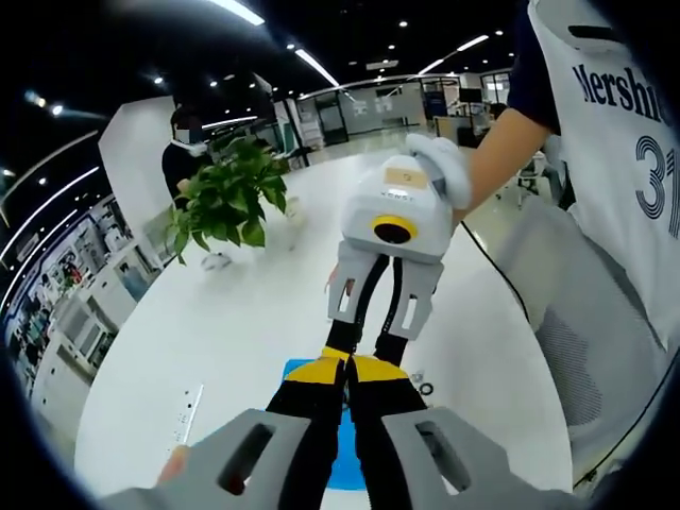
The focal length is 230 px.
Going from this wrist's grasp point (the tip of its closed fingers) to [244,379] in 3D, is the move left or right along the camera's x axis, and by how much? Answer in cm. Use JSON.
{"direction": "left", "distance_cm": 17.0}

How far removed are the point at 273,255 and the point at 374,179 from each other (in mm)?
546

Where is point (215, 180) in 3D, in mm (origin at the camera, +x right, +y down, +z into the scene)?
(-328, -192, 479)

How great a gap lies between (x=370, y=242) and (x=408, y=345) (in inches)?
8.75

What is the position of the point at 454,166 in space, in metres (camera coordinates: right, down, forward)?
(0.068, -0.054, 0.117)

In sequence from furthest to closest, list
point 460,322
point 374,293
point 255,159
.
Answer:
point 255,159 → point 374,293 → point 460,322

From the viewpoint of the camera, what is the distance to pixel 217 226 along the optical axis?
458 millimetres

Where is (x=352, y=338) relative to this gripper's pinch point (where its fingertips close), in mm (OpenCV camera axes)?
(3, 3, 41)

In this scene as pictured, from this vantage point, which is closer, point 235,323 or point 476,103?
point 235,323

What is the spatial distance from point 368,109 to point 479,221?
5.022 meters

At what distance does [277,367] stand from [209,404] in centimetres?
15.2

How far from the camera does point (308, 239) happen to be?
0.647 metres

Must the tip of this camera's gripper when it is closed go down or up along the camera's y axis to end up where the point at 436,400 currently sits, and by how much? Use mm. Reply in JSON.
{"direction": "down", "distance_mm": 127}

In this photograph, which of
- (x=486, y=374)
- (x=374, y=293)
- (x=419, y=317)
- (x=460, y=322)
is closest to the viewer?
(x=419, y=317)

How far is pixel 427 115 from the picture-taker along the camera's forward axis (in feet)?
15.922

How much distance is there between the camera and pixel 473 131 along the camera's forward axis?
3.788 m

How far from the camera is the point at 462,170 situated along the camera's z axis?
0.117 meters

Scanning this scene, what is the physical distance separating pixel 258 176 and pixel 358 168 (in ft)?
2.702

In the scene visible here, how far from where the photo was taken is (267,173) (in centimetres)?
50.9

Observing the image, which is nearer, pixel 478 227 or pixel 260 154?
pixel 260 154

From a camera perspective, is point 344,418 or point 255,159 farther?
point 255,159

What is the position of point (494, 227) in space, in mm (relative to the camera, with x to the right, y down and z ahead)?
(1402, -255, 1729)

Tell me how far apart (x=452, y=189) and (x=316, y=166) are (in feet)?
5.186

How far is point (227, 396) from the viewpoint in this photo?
0.281m

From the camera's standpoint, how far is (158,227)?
5.619 feet

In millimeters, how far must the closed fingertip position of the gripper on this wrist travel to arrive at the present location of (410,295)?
71

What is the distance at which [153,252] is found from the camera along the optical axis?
5.635 ft
